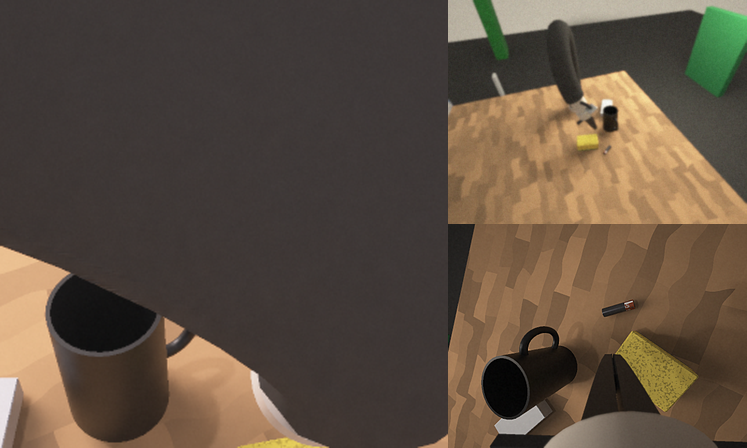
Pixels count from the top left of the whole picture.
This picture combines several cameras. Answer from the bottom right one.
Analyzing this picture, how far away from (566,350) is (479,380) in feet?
0.838

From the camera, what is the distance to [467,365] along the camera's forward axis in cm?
37.0

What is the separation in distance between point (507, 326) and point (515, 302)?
0.177 ft

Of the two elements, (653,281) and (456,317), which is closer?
(653,281)

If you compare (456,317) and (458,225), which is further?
(458,225)

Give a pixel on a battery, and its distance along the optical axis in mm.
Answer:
[618, 308], 230 mm

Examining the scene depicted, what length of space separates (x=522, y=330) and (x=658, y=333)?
258 mm

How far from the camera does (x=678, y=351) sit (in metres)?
0.219

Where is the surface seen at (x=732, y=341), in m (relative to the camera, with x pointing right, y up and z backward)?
(0.175, -0.006, -0.198)

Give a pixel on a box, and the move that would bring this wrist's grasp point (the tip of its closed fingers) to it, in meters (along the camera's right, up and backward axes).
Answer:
[524,420], offset (-0.151, -0.137, -0.149)

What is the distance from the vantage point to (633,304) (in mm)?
223

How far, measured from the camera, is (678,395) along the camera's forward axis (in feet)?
0.609

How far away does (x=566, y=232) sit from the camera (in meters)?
0.269

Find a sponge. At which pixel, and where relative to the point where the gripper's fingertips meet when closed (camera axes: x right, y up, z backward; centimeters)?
(657, 369), offset (6.2, -2.0, -5.4)

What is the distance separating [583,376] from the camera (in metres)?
0.270

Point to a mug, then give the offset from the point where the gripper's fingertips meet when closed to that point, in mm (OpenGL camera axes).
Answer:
[536, 371], offset (-86, -19, -42)

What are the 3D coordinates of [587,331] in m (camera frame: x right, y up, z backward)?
(-0.018, 0.008, -0.264)

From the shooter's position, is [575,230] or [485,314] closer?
[575,230]

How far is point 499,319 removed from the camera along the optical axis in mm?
330

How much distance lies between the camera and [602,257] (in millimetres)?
250

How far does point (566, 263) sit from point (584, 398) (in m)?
0.244
